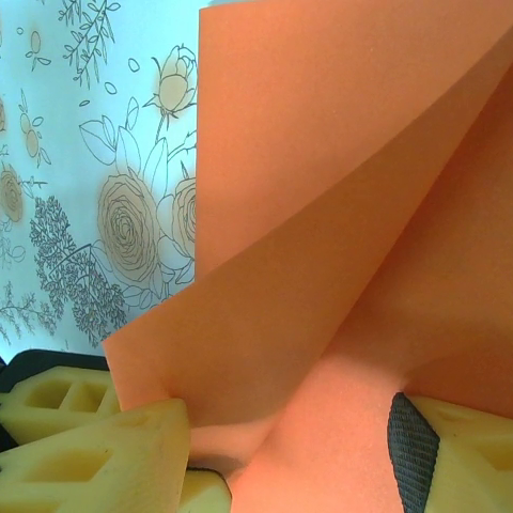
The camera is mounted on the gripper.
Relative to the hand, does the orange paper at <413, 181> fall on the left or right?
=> Right
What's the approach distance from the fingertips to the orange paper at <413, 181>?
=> 9 mm
